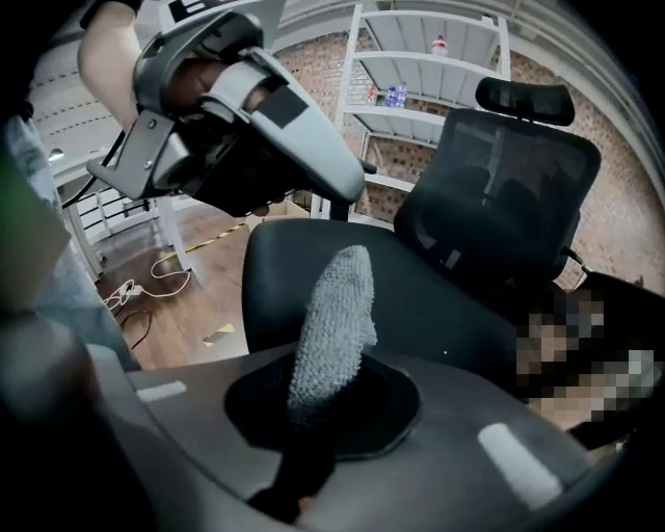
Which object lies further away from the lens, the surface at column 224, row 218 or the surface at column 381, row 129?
the surface at column 224, row 218
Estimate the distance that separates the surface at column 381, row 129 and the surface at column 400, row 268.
1.437m
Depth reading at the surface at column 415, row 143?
1.110m
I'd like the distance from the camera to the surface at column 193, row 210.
1.771m
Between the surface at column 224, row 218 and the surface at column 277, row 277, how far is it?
1.849m
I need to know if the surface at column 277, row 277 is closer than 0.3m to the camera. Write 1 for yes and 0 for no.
1
